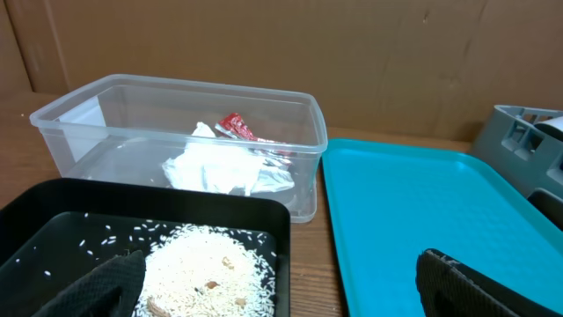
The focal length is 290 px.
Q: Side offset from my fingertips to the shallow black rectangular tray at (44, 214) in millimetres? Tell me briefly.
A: Something like 254 millimeters to the left.
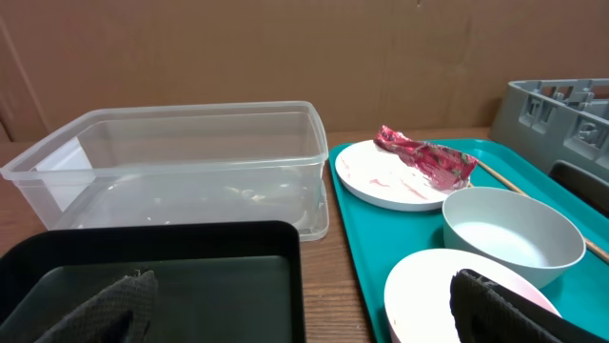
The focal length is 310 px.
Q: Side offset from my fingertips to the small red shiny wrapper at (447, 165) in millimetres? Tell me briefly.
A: Something like 187 millimeters to the right.
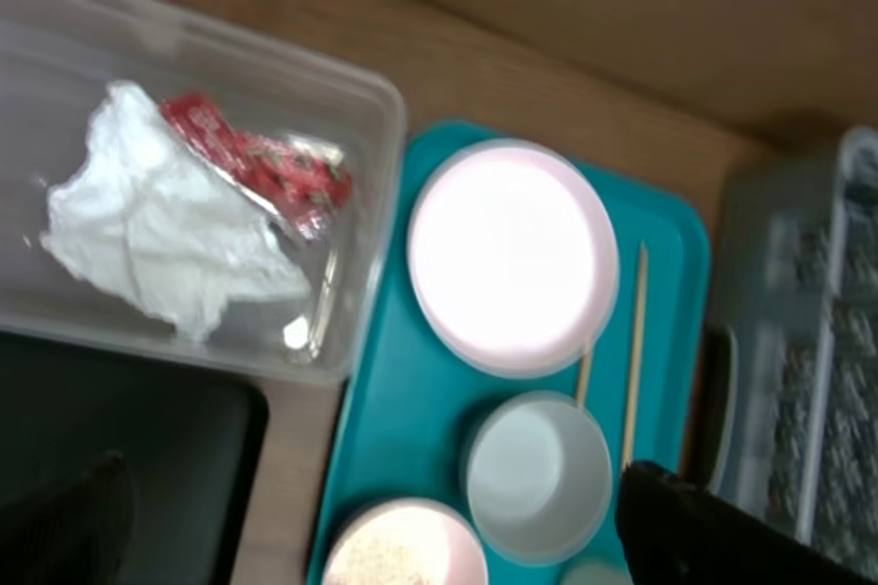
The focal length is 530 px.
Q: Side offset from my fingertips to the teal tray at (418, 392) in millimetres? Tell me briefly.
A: Something like 31 millimeters to the right.
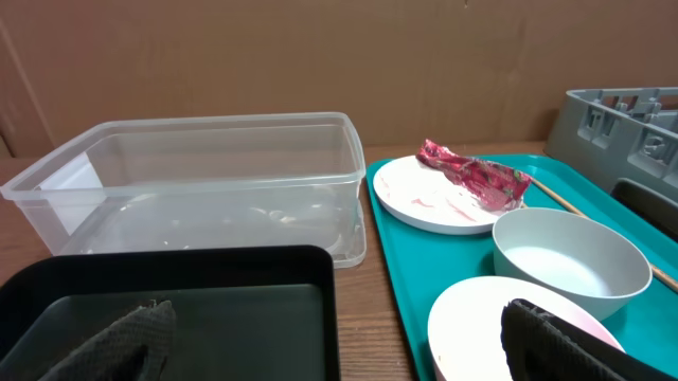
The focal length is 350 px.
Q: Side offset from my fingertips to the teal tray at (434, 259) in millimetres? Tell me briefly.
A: Something like 98 millimeters to the right.
